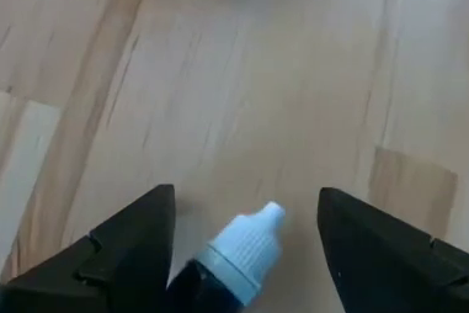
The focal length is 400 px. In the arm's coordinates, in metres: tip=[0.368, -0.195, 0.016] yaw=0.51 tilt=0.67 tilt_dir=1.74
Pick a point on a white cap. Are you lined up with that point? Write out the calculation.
White cap: pixel (233, 258)
Where the gripper would land if lowered vertically: (250, 208)
Gap right in the picture ≈ -0.006 m
Gap up in the picture ≈ -0.013 m
Picture right, in the arm's axes = (cos(yaw), sin(yaw)) = (cos(0.51), sin(0.51)) = (0.873, 0.488)
Picture up, in the arm's axes = (-sin(yaw), cos(yaw)) = (-0.488, 0.873)
Move = gap right × picture right + gap up × picture up = -0.006 × (0.873, 0.488) + (-0.013) × (-0.488, 0.873) = (0.001, -0.014) m
Target = tip + move = (0.368, -0.195) + (0.001, -0.014) = (0.369, -0.209) m
Length of the move = √(0.001² + (-0.014)²) = 0.014 m
Lined up (within 0.02 m)? 0.014 < 0.02, so yes
